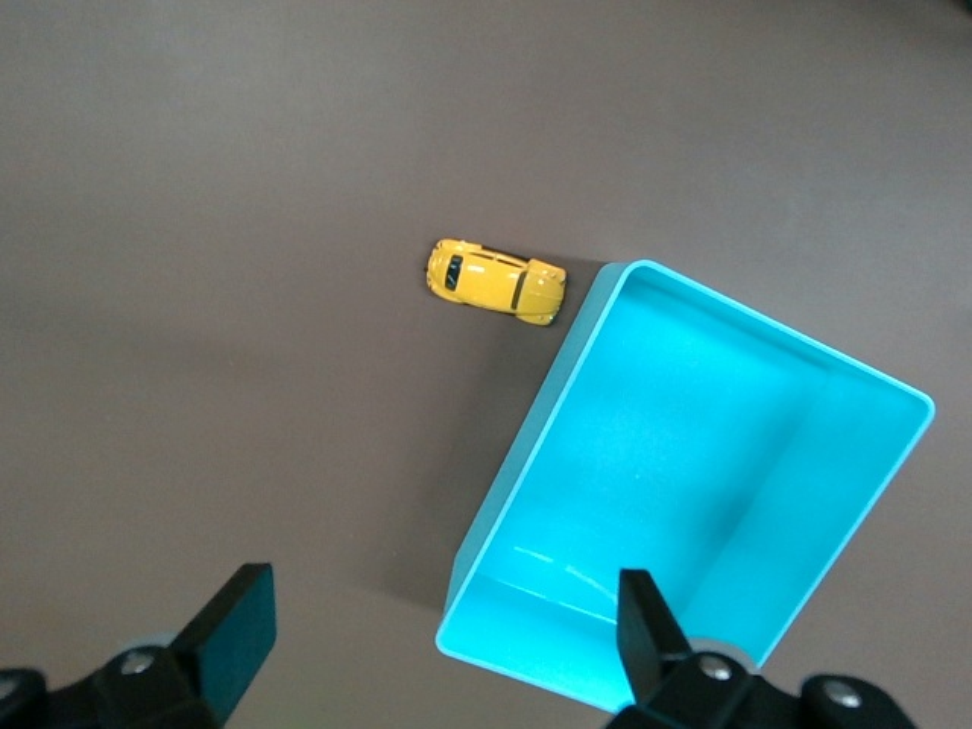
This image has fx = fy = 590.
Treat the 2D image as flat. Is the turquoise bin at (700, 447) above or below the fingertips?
above

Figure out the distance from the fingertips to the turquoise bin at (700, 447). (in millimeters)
394

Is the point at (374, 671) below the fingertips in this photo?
yes

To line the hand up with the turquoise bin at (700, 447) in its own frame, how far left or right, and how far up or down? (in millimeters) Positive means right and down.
(197, 49)

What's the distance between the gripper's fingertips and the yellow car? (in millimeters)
299

